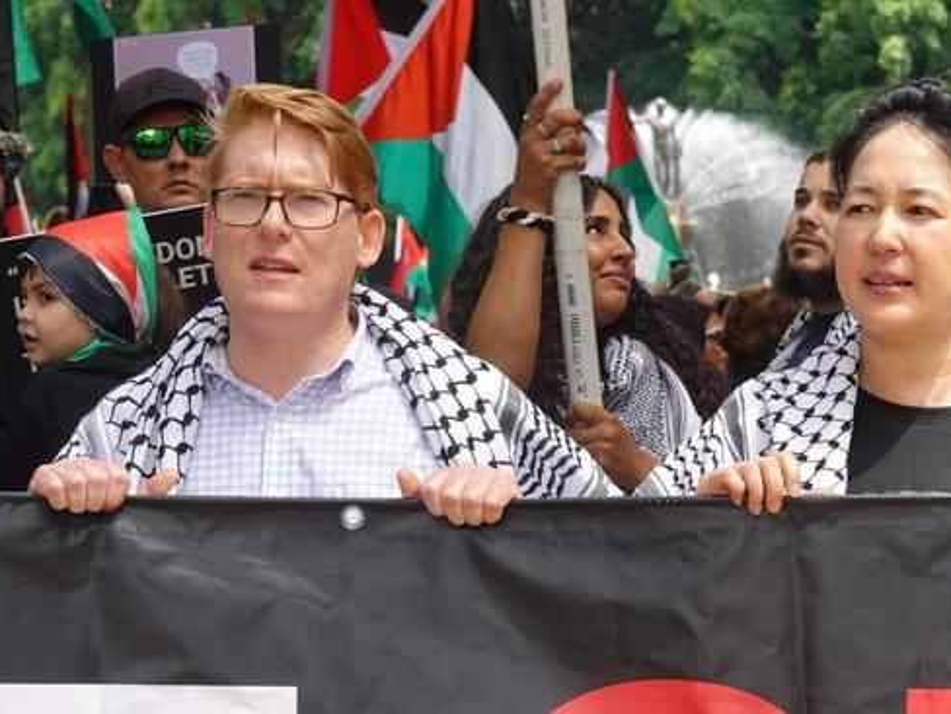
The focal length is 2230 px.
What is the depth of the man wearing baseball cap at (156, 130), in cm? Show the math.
Endpoints: (158, 67), (158, 210)
True size ≈ 38.5 cm
Apparent size = 210 - 67 = 143 px
Distance from the camera = focal length * true size / apparent size = 2230 * 38.5 / 143 = 600.4 cm
